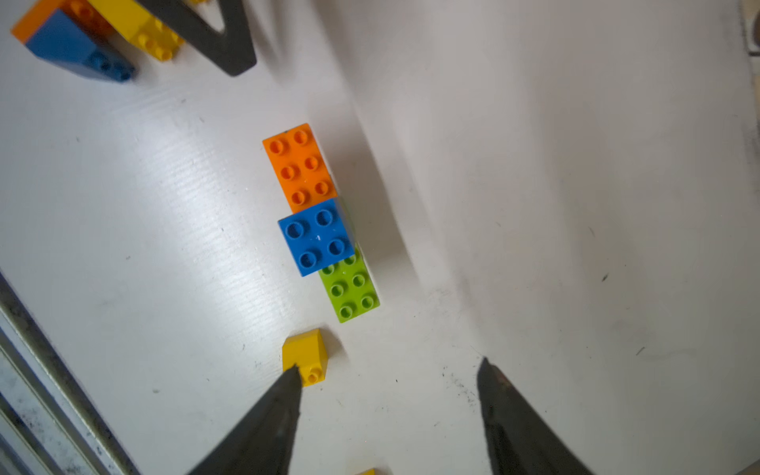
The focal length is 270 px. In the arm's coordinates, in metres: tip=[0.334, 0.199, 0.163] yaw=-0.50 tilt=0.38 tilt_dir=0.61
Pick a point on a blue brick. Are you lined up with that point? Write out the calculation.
Blue brick: at (316, 236)
Going straight down, the gripper lands at: (362, 293)
Gap right in the image ~ -0.029 m
Gap up in the image ~ 0.042 m
Image right, in the arm's axes = (cos(yaw), sin(yaw)) = (cos(-0.50), sin(-0.50)) = (0.878, -0.479)
Image up, in the arm's axes = (-sin(yaw), cos(yaw)) = (0.479, 0.878)
Move = gap right * image right + gap up * image up = -0.029 * (0.878, -0.479) + 0.042 * (0.479, 0.878) = (-0.005, 0.051) m
Target = tip + move = (0.334, 0.199) + (-0.005, 0.051) = (0.329, 0.250) m
Length of the move = sqrt((-0.005)**2 + 0.051**2) = 0.051 m
Lined up (within 0.02 m)? 0.051 >= 0.02, so no
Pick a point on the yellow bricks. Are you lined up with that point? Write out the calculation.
Yellow bricks: at (306, 356)
Going straight down, the gripper lands at: (362, 293)
Gap right in the image ~ -0.045 m
Gap up in the image ~ -0.066 m
Image right, in the arm's axes = (cos(yaw), sin(yaw)) = (cos(-0.50), sin(-0.50)) = (0.878, -0.479)
Image up, in the arm's axes = (-sin(yaw), cos(yaw)) = (0.479, 0.878)
Move = gap right * image right + gap up * image up = -0.045 * (0.878, -0.479) + (-0.066) * (0.479, 0.878) = (-0.071, -0.036) m
Target = tip + move = (0.334, 0.199) + (-0.071, -0.036) = (0.263, 0.163) m
Length of the move = sqrt((-0.071)**2 + (-0.036)**2) = 0.080 m
Lined up (within 0.02 m)? 0.080 >= 0.02, so no
